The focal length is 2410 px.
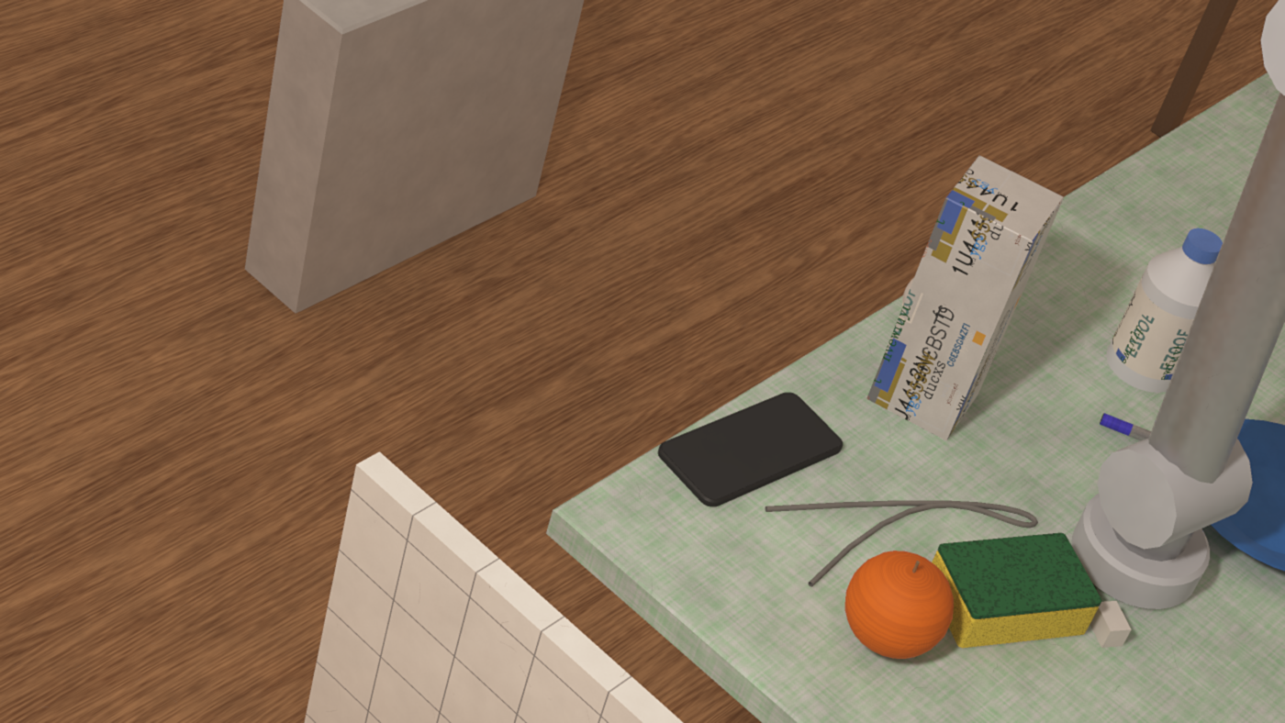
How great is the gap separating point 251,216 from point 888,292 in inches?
36.15

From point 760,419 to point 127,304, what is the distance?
1463 mm

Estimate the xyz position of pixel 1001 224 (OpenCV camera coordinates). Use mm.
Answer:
(268, -102, 1798)

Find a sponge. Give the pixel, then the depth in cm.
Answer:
(1016, 589), 177.1 cm

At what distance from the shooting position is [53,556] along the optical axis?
2803mm

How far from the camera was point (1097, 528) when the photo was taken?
1845mm

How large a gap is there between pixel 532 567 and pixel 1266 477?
1.18 metres

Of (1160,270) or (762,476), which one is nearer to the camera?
(762,476)

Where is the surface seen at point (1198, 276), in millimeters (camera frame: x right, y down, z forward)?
(454, -69, 1967)

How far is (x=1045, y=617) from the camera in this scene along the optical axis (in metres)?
1.77

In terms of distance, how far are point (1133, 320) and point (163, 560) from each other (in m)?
1.30

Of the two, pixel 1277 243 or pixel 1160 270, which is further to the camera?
pixel 1160 270

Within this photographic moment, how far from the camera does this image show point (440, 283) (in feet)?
10.82

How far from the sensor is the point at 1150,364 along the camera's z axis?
201.6 cm

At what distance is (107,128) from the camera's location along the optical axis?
3380 millimetres

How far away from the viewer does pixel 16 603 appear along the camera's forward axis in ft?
8.99

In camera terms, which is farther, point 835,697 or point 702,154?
point 702,154

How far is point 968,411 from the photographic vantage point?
77.39 inches
